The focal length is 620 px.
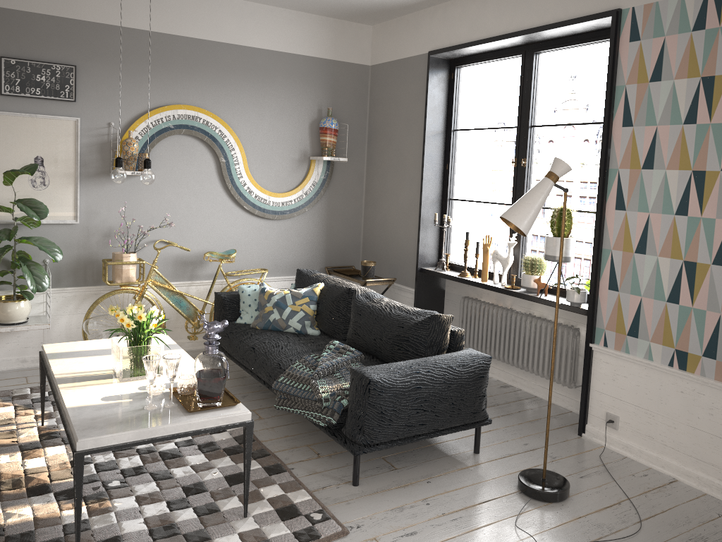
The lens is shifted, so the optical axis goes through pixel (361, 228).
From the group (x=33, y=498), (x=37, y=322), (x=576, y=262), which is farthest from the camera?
(x=576, y=262)

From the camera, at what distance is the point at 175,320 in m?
5.29

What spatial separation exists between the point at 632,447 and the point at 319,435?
6.03 ft

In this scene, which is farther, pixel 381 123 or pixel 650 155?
pixel 381 123

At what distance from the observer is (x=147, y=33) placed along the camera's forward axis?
4941 millimetres

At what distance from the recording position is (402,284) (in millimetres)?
5610

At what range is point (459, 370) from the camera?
3397 mm

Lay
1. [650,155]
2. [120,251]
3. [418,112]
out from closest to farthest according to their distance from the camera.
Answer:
[650,155] → [120,251] → [418,112]

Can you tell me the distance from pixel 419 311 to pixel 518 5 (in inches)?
90.5

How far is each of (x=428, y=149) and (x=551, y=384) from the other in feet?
8.58

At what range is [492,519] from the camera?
2.92 m

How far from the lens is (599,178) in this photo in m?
3.81

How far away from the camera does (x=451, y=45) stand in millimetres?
5027

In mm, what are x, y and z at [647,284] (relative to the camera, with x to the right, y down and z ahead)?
(1644, 319, 3578)

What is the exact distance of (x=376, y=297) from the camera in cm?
419

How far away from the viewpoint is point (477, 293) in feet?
17.0

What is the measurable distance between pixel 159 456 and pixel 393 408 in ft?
4.27

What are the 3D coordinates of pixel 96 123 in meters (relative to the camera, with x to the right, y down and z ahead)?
(-2.04, -0.80, 4.81)

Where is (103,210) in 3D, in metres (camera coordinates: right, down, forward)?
(-2.02, -0.14, 4.90)

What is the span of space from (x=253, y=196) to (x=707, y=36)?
143 inches

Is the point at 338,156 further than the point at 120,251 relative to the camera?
Yes

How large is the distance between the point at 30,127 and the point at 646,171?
4.19 meters
